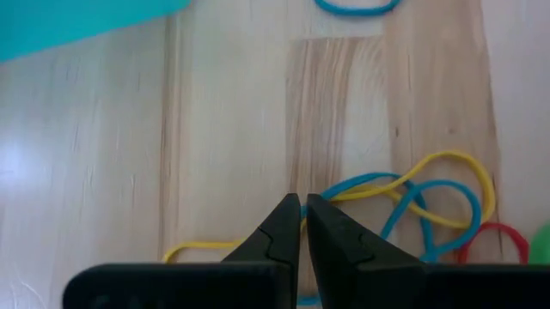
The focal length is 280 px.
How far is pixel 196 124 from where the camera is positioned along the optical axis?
12.5cm

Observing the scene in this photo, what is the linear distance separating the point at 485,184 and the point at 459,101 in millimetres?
36

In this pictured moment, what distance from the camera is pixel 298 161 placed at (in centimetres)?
11.9

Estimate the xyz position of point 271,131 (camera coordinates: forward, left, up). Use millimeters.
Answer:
(122, 3, 11)

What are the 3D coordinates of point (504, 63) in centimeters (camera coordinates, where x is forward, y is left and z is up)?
(11.6, -9.6, 4.0)

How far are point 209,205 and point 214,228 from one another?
1.0cm

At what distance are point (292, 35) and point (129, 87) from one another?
0.08 meters

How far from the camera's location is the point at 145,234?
0.397ft

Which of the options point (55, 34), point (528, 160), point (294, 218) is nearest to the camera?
point (294, 218)

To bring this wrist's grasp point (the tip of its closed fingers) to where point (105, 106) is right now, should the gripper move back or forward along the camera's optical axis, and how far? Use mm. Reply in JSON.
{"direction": "forward", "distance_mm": 21}

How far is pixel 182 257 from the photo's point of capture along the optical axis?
0.12 meters

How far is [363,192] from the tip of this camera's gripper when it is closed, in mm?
26

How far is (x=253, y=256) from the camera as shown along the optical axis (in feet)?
0.20

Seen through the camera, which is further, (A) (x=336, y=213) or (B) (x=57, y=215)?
(B) (x=57, y=215)

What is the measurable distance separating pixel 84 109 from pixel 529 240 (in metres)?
0.20

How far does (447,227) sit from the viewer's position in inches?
4.33

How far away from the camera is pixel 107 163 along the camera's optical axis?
0.415 ft

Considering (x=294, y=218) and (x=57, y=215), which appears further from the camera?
(x=57, y=215)

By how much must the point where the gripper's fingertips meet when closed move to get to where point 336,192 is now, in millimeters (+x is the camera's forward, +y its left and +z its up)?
(6, -14, 4)

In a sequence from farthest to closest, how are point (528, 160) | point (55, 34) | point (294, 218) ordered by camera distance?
point (55, 34)
point (528, 160)
point (294, 218)

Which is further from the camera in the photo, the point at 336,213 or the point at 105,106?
the point at 105,106

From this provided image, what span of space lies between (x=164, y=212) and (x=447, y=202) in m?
0.12

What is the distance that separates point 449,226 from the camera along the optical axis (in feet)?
0.36

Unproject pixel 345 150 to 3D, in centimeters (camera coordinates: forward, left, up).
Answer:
(11.8, -2.9, 0.3)

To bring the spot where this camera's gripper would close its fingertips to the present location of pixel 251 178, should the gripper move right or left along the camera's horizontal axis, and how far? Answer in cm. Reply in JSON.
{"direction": "left", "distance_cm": 2.1}

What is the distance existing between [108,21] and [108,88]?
33mm

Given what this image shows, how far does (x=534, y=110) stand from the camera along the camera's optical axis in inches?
4.45
